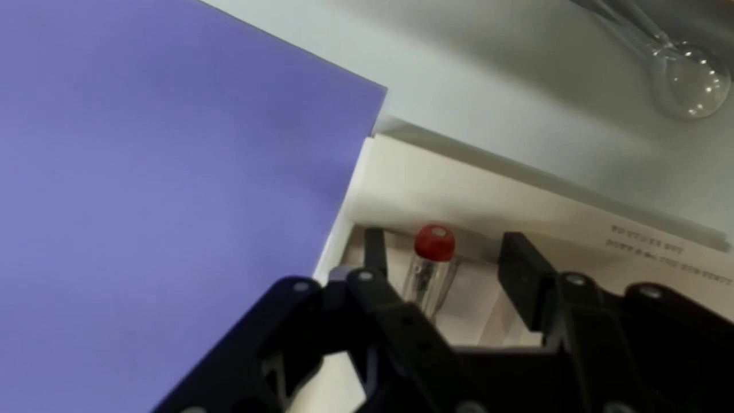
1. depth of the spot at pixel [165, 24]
170 millimetres
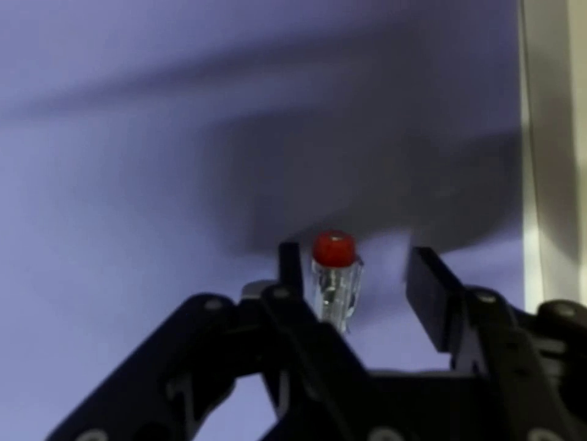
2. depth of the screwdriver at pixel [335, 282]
171 millimetres
